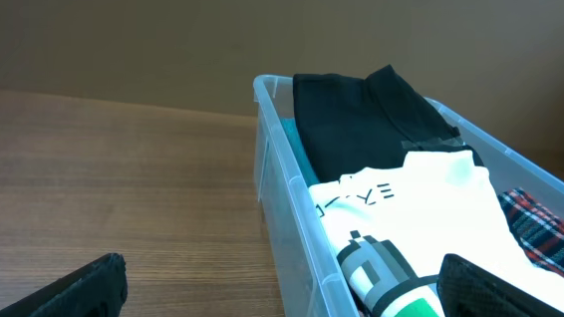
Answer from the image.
Which sits in front relative to the camera, the surface at <503, 66> or the surface at <150, 255>? the surface at <150, 255>
Does the surface at <513, 203> sit beyond the 40 cm mark from the camera? no
The surface at <175, 47>: less than 100 cm from camera? yes
